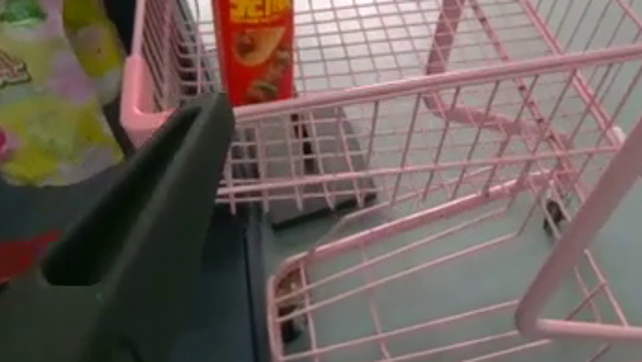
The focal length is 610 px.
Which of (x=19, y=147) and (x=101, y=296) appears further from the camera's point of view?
(x=19, y=147)

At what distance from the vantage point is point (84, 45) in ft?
2.305

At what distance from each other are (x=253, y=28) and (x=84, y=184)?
0.977 ft

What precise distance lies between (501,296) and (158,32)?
756mm

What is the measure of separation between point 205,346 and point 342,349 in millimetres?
211

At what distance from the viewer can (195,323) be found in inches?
38.82

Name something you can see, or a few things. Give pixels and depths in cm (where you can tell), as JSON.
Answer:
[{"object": "pink cart", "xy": [624, 130]}, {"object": "pale pink-green bag", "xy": [2, 56], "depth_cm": 59.9}]

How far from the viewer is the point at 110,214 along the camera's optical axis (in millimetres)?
94

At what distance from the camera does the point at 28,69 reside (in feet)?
1.981

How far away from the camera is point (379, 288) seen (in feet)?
3.540

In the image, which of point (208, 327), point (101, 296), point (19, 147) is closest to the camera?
point (101, 296)

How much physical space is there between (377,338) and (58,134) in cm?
57.9

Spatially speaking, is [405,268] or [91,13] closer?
[91,13]

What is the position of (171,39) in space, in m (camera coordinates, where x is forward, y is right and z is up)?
(0.572, -0.132, 0.128)

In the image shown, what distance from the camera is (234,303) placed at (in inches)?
39.33

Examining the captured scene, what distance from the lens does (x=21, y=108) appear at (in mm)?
632

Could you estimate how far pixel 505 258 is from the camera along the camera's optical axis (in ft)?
3.579

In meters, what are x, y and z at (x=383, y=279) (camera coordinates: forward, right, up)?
(1.081, 0.112, -0.171)
